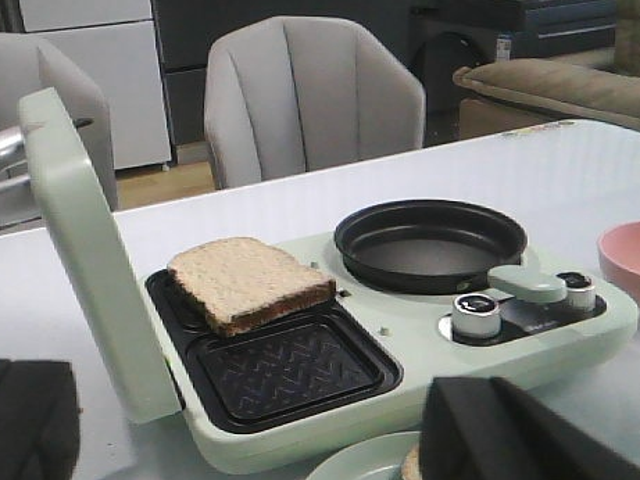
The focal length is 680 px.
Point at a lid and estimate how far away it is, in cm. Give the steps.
Location: (65, 187)
Edges: (66, 268), (122, 245)
Size in the image = √((122 - 66)² + (268 - 245)²) = 61 px
Physical size ≈ 3.0 cm
Depth = focal length · physical size / size in the image = 680 · 3.0 / 61 = 33.4 cm
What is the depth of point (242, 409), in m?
0.445
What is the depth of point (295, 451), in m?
0.430
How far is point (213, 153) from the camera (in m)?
1.352
